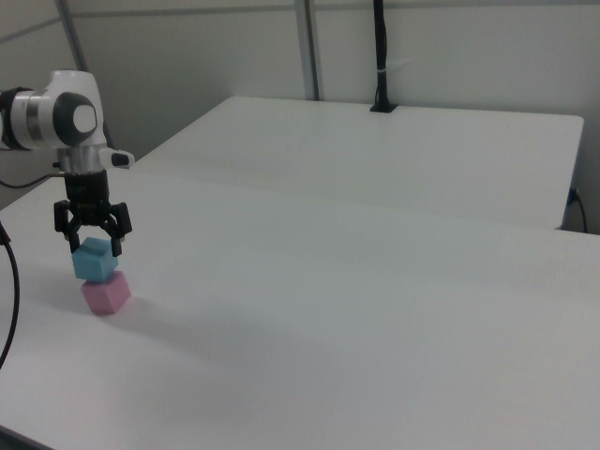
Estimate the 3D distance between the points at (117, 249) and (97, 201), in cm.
10.0
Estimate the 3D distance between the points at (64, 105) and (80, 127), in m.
0.043
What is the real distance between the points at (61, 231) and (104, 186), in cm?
13.6
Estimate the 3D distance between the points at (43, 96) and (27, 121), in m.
0.049
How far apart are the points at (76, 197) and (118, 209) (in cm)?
7.7
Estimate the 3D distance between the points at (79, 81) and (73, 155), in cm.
13.0
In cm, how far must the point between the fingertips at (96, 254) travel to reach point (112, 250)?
5.0
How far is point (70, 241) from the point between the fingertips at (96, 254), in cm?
5.4
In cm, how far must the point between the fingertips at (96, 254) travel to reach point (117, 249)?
5.7
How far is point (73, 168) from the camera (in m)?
1.025
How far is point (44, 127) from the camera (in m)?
0.912
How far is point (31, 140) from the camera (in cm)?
92.9
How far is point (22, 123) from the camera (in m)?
0.913
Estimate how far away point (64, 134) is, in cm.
92.5
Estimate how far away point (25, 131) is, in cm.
91.9
